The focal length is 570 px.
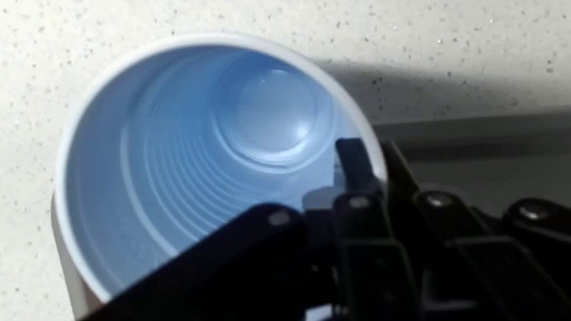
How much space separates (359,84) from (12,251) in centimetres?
24.6

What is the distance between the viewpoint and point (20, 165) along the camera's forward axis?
0.346 meters

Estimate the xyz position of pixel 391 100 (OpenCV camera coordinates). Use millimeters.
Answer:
(55, -32, 300)

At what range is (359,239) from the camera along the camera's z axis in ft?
0.363

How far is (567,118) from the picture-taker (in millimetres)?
286

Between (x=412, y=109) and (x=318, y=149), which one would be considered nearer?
(x=318, y=149)

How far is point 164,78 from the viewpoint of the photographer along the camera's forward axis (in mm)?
201

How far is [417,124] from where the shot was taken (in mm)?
292

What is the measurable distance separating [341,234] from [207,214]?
11.3 cm

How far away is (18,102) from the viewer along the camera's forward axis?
332 millimetres

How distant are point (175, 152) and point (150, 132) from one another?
17 mm

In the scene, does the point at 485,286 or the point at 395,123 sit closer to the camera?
the point at 485,286

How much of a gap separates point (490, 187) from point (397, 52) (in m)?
0.087

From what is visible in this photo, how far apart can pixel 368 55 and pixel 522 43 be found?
74mm

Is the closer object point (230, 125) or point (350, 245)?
point (350, 245)

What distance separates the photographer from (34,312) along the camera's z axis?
1.251ft

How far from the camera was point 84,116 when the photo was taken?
6.43 inches

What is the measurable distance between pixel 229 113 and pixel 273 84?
23 mm

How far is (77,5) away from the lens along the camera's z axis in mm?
305

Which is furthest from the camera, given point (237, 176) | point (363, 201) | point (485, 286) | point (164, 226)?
point (237, 176)

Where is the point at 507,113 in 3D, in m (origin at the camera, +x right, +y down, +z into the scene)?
(0.112, -0.024, 0.295)

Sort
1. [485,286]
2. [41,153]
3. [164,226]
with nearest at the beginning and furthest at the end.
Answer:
1. [485,286]
2. [164,226]
3. [41,153]

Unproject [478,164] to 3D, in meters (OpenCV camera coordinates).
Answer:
(0.100, 0.001, 0.304)
